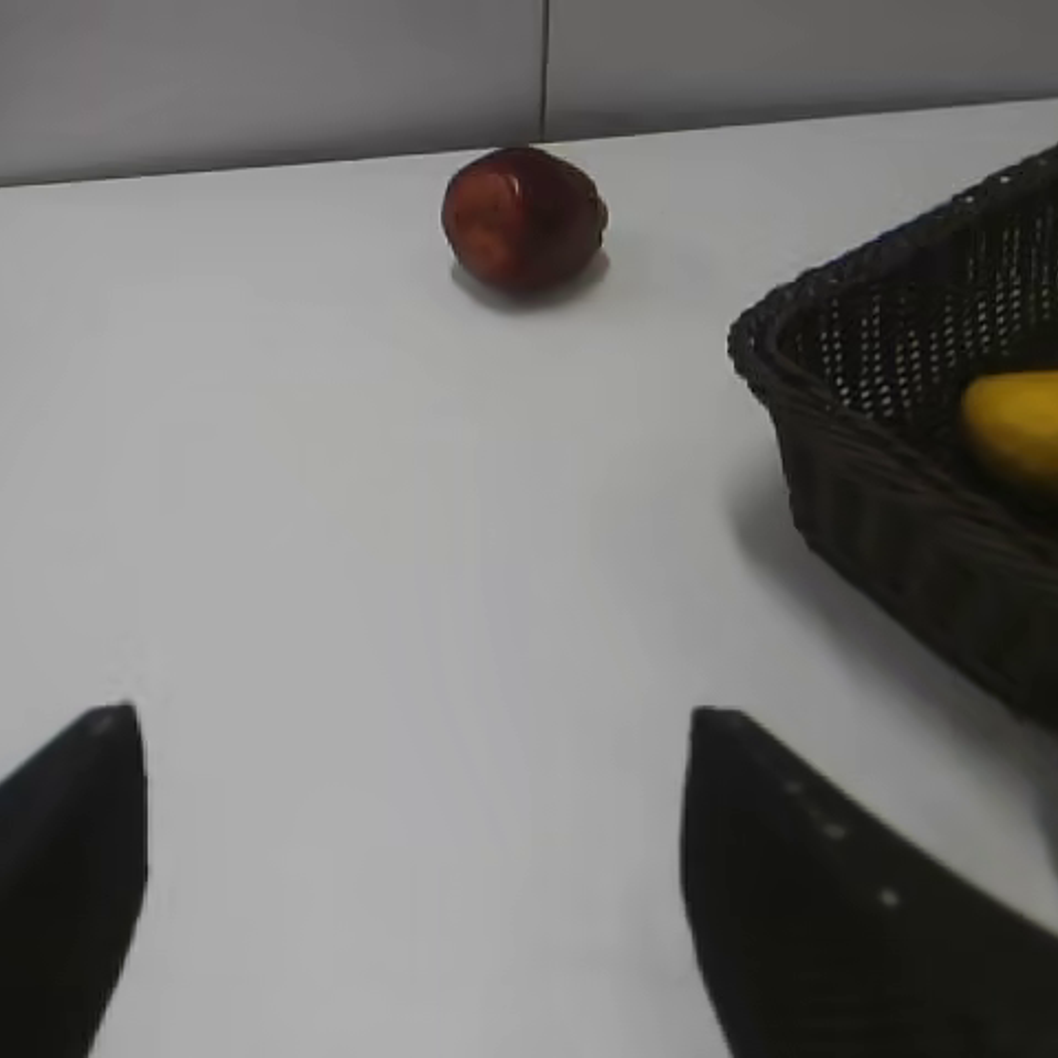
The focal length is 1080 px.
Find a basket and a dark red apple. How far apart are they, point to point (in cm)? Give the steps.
Basket: pixel (884, 472), depth ~ 35.7 cm
Dark red apple: pixel (521, 217), depth ~ 54.4 cm
Difference in the image plane ~ 16.3 cm
Depth difference = 54.4 - 35.7 = 18.7 cm
Distance = sqrt(difference in the image plane**2 + depth difference**2) = sqrt(16.3**2 + 18.7**2) = 24.8 cm
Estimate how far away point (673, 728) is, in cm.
39.7
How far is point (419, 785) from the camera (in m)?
0.39
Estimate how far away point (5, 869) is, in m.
0.08
